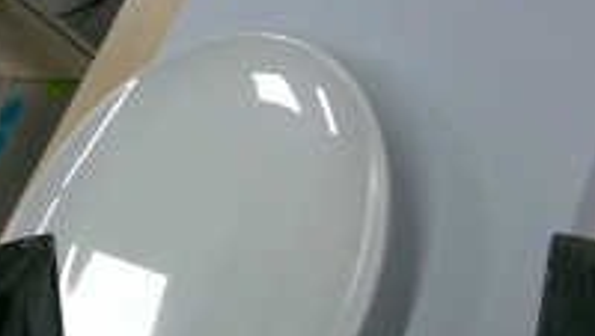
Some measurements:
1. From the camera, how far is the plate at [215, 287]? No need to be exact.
0.24 m
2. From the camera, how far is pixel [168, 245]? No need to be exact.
0.27 m
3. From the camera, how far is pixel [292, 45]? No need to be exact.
0.26 m
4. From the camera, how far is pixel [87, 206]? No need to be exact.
0.30 m
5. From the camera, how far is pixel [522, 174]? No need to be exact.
0.20 m
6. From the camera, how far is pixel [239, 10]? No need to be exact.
0.33 m
